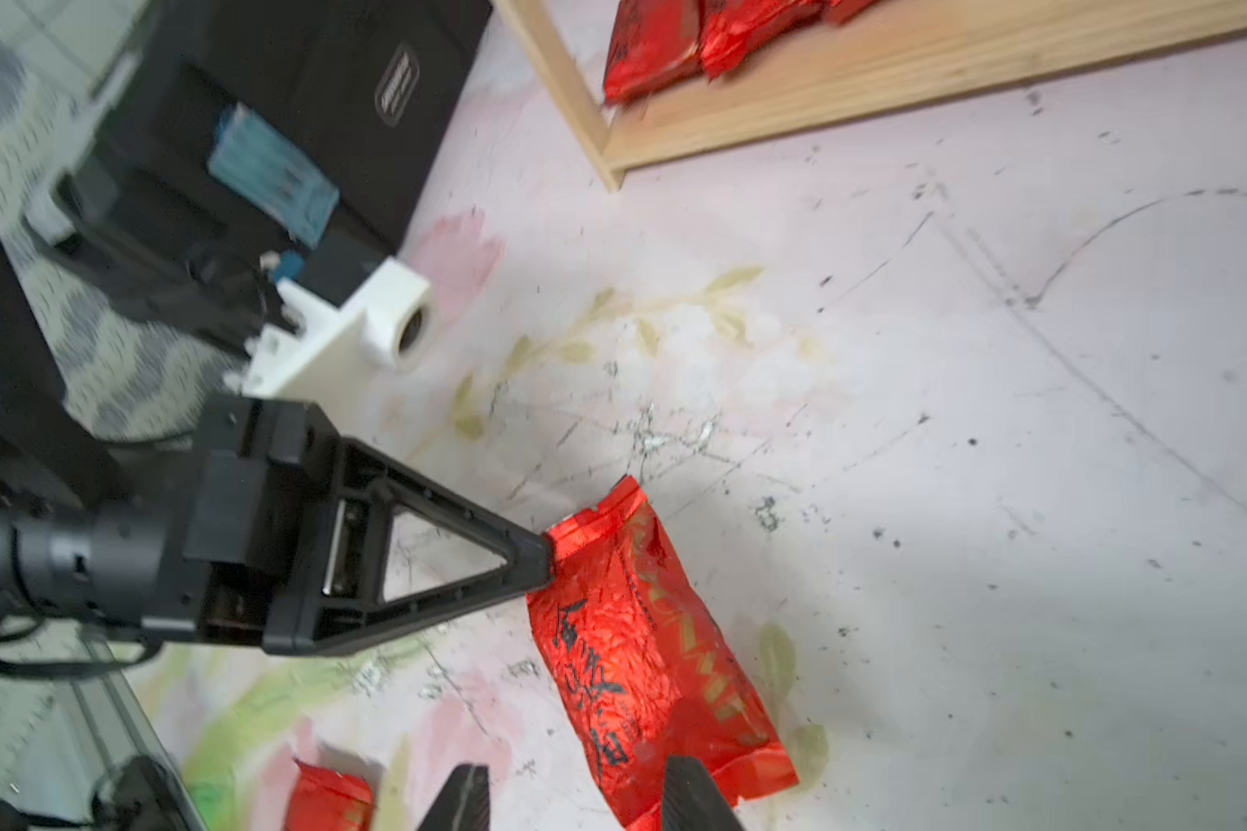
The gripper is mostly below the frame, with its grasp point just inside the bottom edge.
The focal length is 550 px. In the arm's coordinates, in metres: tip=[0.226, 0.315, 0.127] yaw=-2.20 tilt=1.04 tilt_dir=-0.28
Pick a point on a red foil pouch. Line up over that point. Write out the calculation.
Red foil pouch: pixel (655, 42)
Where the gripper would land: (746, 787)
Gap right in the image ≈ 0.012 m, after correcting for the viewing angle (in raw pixels, the point is left of the landing spot)
Gap up in the image ≈ 0.318 m
Image right, in the arm's axes = (cos(yaw), sin(yaw)) = (cos(-2.20), sin(-2.20)) = (-0.589, -0.808)
Image up, in the arm's axes = (-sin(yaw), cos(yaw)) = (0.808, -0.589)
Move = gap right × image right + gap up × image up = 0.012 × (-0.589, -0.808) + 0.318 × (0.808, -0.589) = (0.250, -0.197) m
New position = tip + move = (0.226, 0.315) + (0.250, -0.197) = (0.476, 0.118) m
Distance to move = √(0.250² + (-0.197)²) = 0.318 m
Lined up before the move (within 0.02 m)? 0.318 ≥ 0.02, so no
